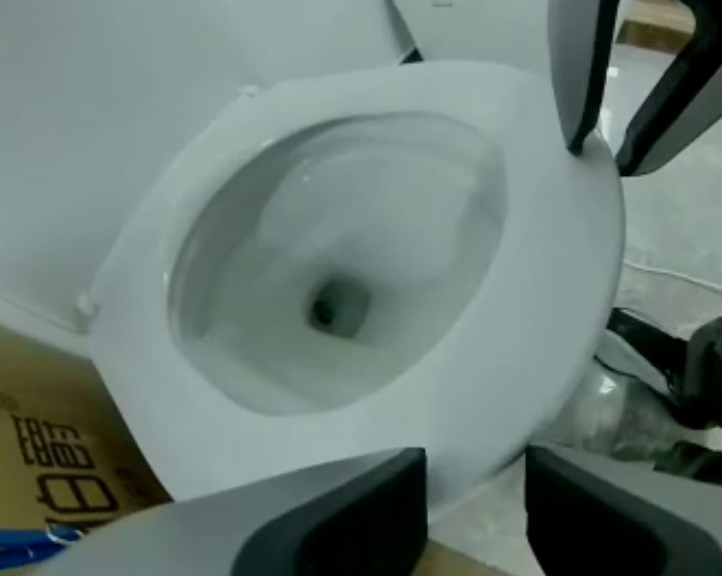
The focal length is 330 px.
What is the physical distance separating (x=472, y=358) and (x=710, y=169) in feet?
2.968

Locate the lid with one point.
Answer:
[1,22]

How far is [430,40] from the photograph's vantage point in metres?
0.809

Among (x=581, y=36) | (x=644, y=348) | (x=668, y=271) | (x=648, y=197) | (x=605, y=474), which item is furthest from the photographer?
(x=648, y=197)

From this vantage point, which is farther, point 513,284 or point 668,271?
point 668,271

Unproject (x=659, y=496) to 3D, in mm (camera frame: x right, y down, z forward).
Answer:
(65, 51, 47)

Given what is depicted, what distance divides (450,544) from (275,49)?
1043 mm

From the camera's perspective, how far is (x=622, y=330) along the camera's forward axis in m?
0.424

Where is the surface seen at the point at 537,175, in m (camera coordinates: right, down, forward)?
(0.087, -0.060, 0.147)

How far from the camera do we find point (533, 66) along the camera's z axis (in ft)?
2.270

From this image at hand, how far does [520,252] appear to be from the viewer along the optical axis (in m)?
0.138

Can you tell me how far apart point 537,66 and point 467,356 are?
92.1 centimetres

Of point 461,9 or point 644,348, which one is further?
point 461,9

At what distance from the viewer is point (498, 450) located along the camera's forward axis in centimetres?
10.7

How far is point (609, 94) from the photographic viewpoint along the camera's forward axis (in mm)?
687

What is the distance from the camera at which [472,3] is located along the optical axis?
620mm

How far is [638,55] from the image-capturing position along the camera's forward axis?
707 mm

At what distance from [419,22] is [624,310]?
920mm
